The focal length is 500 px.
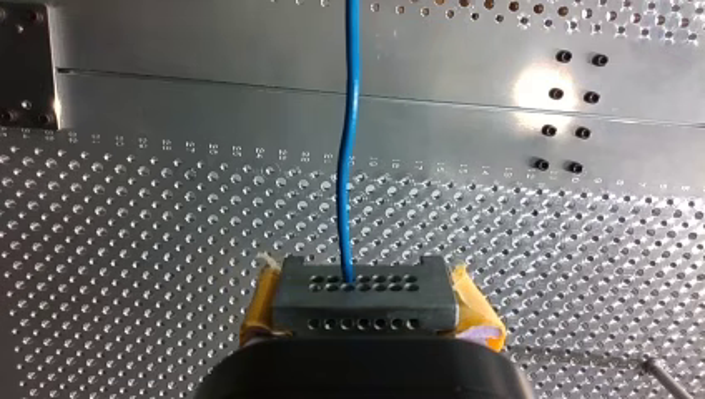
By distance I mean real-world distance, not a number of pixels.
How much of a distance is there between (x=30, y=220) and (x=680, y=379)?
649 mm

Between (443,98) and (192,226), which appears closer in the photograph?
(443,98)

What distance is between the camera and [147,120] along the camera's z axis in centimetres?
42.8

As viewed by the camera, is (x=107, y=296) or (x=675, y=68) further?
(x=107, y=296)

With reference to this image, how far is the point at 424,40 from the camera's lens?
0.41 metres

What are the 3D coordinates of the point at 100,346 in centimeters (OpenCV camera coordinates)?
(-25.0, 13.1, 49.5)

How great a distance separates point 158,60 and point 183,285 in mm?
204

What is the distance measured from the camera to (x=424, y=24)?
15.96 inches

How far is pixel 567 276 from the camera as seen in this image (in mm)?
476

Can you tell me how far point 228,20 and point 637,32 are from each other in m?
0.33

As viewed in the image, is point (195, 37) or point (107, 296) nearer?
point (195, 37)

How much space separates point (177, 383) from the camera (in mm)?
509

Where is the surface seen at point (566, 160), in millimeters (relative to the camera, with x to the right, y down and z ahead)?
(185, -47, 440)

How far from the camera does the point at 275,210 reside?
453 millimetres

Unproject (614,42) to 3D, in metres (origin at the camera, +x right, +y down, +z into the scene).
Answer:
(0.212, -0.140, 0.410)

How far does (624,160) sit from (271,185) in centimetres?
31.1

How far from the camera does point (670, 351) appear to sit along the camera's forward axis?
1.644 feet

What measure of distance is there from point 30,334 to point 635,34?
61.2 centimetres

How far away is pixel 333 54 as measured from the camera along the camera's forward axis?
411 millimetres

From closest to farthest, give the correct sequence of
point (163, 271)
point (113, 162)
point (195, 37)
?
point (195, 37)
point (113, 162)
point (163, 271)

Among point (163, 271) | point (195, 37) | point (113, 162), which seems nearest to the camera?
point (195, 37)

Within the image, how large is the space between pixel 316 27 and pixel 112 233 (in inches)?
10.23

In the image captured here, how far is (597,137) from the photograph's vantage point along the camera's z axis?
1.423 feet
